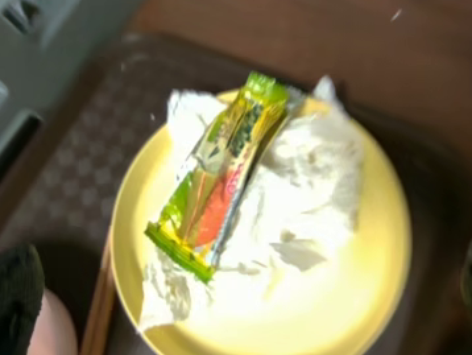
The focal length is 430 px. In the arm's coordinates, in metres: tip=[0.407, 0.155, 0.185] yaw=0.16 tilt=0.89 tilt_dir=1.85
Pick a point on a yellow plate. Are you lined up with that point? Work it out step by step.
Yellow plate: pixel (319, 322)
Going straight down, the gripper lands at: (291, 314)
Gap right in the image ≈ 0.017 m
Gap up in the image ≈ -0.005 m
Image right, in the arm's axes = (cos(yaw), sin(yaw)) = (cos(0.16), sin(0.16)) = (0.987, 0.159)
Image up, in the arm's axes = (-sin(yaw), cos(yaw)) = (-0.159, 0.987)
Move = gap right × image right + gap up × image up = 0.017 × (0.987, 0.159) + (-0.005) × (-0.159, 0.987) = (0.018, -0.002) m
New position = tip + move = (0.407, 0.155) + (0.018, -0.002) = (0.425, 0.153) m
Length of the move = √(0.018² + (-0.002)²) = 0.018 m
Lined up (within 0.02 m)? 0.018 < 0.02, so yes
